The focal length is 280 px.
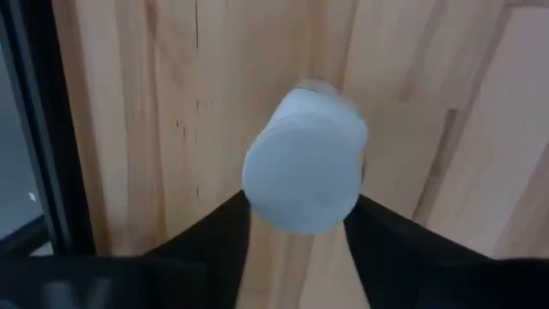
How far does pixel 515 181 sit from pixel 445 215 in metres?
0.040

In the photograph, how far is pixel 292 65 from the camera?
0.505 ft

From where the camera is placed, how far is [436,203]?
168 mm

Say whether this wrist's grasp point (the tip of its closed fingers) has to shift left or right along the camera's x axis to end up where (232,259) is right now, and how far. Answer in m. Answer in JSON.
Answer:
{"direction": "left", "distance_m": 0.022}

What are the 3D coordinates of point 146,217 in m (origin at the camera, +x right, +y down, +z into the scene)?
(-0.099, 0.046, 0.211)

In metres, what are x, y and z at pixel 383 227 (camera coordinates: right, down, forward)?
(0.029, 0.019, 0.075)

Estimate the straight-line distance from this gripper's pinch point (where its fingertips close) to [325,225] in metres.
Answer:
0.020

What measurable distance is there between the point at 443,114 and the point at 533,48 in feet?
0.156

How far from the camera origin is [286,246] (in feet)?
0.651

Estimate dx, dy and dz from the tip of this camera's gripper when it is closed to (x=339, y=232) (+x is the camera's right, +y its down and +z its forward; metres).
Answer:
(0.032, 0.032, 0.077)

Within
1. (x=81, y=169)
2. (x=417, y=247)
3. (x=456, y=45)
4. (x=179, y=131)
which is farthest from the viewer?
(x=81, y=169)

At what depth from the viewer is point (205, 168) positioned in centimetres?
18.7

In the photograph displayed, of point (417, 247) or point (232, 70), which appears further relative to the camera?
point (232, 70)

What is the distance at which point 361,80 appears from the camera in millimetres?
150

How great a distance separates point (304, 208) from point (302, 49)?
96 millimetres

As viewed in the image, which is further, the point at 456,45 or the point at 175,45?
the point at 175,45

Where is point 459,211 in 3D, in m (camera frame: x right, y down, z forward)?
(0.111, 0.033, 0.167)

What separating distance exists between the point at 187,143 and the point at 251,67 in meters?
0.066

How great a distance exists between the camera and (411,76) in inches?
5.74

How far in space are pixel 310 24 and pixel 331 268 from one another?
0.160 meters

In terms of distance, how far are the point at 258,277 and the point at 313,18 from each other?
182 millimetres

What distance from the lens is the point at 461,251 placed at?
62mm

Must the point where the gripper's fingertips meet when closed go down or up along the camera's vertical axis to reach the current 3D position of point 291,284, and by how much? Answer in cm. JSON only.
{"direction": "down", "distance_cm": 7.8}

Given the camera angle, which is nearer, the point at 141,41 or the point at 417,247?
the point at 417,247

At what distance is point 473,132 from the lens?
0.492 feet

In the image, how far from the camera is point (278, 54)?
0.502 feet

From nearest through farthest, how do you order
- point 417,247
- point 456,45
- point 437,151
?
point 417,247
point 456,45
point 437,151
